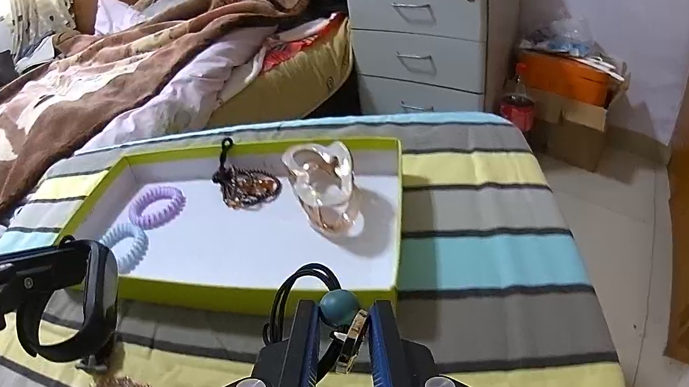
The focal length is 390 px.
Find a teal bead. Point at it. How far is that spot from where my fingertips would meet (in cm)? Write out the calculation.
Where the fingertips would meet: pixel (343, 323), depth: about 12.9 cm
Teal bead: pixel (337, 308), depth: about 12.0 cm
Ahead = object depth - fingertip depth = 12.0 - 12.9 = -0.9 cm
Right of the fingertips: about -0.2 cm
Down from the fingertips: about -0.7 cm
Distance = sqrt(ahead^2 + right^2 + down^2) = sqrt((-0.9)^2 + (-0.2)^2 + (-0.7)^2) = 1.2 cm
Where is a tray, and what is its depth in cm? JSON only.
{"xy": [217, 257], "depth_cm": 27.6}
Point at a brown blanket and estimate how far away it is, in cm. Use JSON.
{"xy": [56, 105], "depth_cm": 74.8}
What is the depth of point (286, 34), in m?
1.002
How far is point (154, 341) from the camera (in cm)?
22.8
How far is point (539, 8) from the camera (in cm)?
104.1
